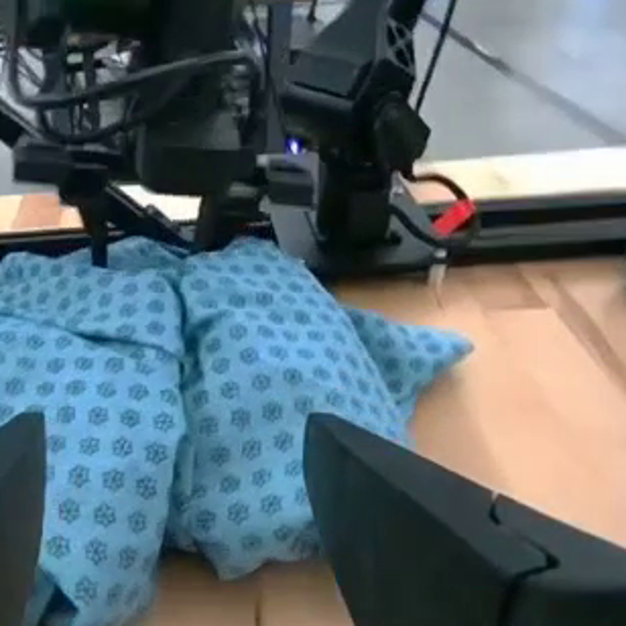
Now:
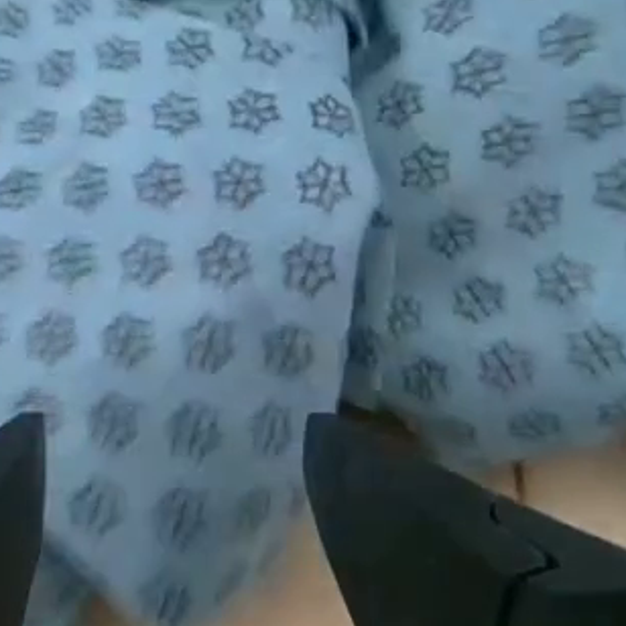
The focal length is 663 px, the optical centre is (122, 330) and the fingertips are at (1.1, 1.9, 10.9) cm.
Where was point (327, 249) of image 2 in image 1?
[163, 446]
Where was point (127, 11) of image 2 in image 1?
[88, 346]
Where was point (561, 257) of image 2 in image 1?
[262, 468]
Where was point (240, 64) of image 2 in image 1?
[134, 373]
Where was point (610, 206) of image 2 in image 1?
[279, 449]
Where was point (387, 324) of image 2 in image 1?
[191, 492]
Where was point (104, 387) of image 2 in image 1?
[66, 494]
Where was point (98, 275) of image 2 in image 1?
[68, 449]
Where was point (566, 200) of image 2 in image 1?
[263, 445]
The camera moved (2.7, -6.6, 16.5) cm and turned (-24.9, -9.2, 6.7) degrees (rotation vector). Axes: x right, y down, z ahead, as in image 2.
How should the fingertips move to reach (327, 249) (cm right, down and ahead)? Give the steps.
Same point in image 1: (163, 446)
Lens distortion: small
Corrected for the turn = (163, 446) rotated by (24.9, 9.2, -6.7) degrees = (272, 139)
Parallax in y = 139 - 249 = -110 px
Pixels from centre = 139 - 330 = -191 px
Depth = (focal length * move down - pixels from centre * move ahead) / parallax = (663 * (-6.6) - (-191) * 16.5) / (-110) = (-4375.8 - (-3151.5)) / (-110) = -1224.3 / (-110) = 11.1 cm
Right of the camera = (x - centre x) * depth / focal length = (327 - 122) * 11.1 / 663 = 3.4 cm
Down from the camera = (y - centre y) * depth / focal length = (249 - 330) * 11.1 / 663 = -1.4 cm
From the fingertips = (right, down, depth) - fingertips = (3.4, -1.4, 11.1) - (1.1, 1.9, 10.9) = (2.3, -3.3, 0.2) cm
Between the fingers? no
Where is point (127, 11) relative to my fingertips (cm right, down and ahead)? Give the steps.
Same point in image 1: (88, 346)
Lens distortion: small
Corrected for the turn = (88, 346) rotated by (24.9, 9.2, -6.7) degrees = (182, 39)
Parallax in x = 182 - 127 = 55 px
Pixels from centre = 182 - 122 = 60 px
Depth = (focal length * move right - pixels from centre * move ahead) / parallax = (663 * 2.7 - 60 * 16.5) / 55 = (1790.1 - 990) / 55 = 800.1 / 55 = 14.5 cm
Right of the camera = (x - centre x) * depth / focal length = (127 - 122) * 14.5 / 663 = 0.1 cm
Down from the camera = (y - centre y) * depth / focal length = (11 - 330) * 14.5 / 663 = -7.0 cm
From the fingertips = (right, down, depth) - fingertips = (0.1, -7.0, 14.5) - (1.1, 1.9, 10.9) = (-1.0, -8.9, 3.6) cm
Between the fingers? no
